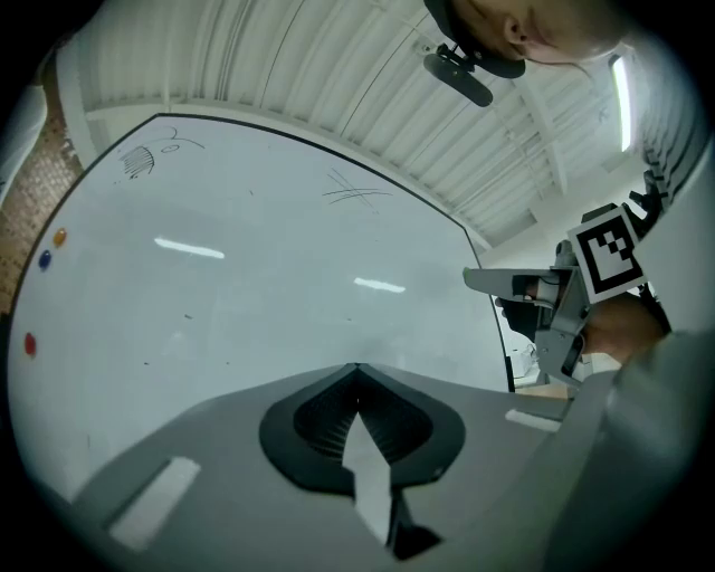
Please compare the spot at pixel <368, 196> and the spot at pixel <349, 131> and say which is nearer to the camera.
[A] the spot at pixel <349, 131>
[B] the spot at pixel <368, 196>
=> [B] the spot at pixel <368, 196>
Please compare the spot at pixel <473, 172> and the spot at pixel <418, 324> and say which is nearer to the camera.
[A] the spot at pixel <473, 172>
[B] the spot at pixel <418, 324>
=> [B] the spot at pixel <418, 324>
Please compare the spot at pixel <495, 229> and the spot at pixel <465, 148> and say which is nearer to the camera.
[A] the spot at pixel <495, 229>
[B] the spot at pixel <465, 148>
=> [B] the spot at pixel <465, 148>
